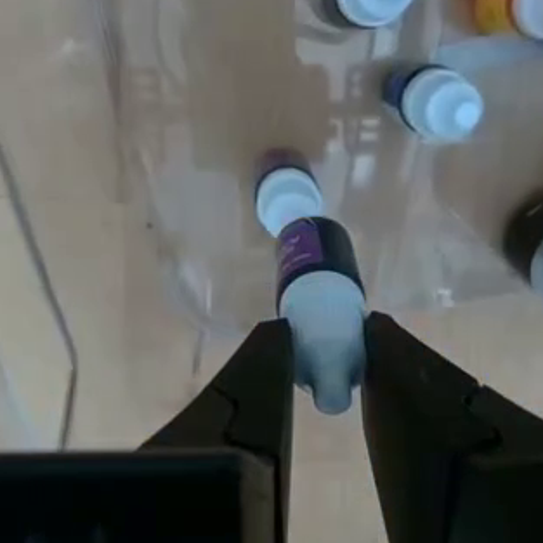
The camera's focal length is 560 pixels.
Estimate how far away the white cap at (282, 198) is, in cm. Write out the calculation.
Real size ≈ 1.9 cm
Edges: (257, 211), (315, 183)
Size in the image = √((315 - 257)² + (211 - 183)²) = 64 px
Distance = focal length × real size / size in the image = 560 × 1.9 / 64 = 16.6 cm
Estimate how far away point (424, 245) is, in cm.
19.9
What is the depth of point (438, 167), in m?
0.189
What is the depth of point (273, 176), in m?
0.174
